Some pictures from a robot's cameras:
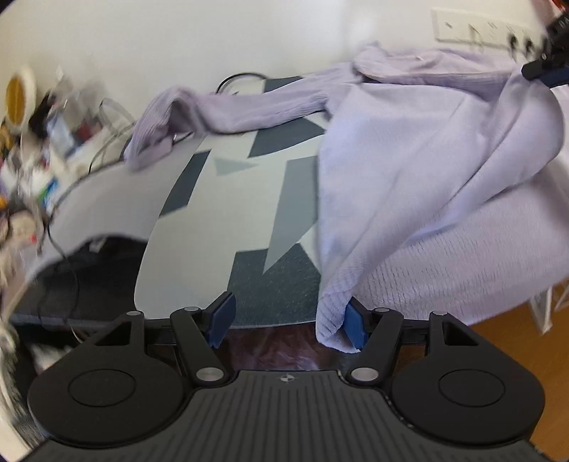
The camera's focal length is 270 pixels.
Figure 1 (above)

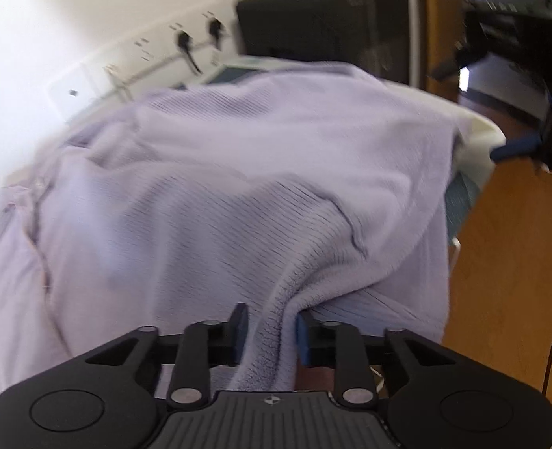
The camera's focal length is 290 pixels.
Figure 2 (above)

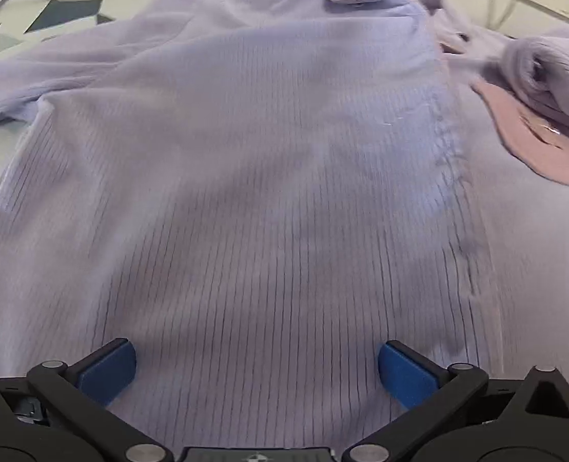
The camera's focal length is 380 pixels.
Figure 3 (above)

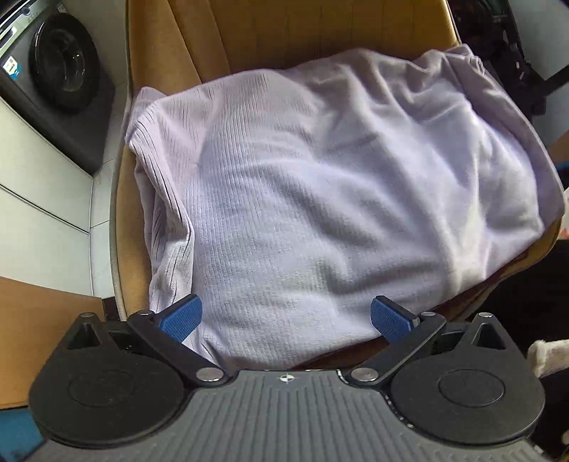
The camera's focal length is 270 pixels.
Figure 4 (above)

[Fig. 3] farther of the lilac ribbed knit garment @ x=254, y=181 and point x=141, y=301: lilac ribbed knit garment @ x=254, y=181
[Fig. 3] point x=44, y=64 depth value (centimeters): 24
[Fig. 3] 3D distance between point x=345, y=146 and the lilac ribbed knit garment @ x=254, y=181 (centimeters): 5
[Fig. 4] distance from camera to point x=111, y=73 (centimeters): 97
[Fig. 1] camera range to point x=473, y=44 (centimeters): 44
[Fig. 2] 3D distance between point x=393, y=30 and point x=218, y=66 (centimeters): 40
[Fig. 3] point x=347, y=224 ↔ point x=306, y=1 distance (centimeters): 28
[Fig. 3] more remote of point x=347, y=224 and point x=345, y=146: point x=345, y=146
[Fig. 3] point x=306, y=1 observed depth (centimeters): 33
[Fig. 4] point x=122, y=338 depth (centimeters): 8
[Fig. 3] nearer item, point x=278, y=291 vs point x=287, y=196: point x=278, y=291
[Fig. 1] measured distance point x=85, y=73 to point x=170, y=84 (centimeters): 28
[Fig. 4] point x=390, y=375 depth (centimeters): 6
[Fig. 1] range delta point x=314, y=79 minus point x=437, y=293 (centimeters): 33
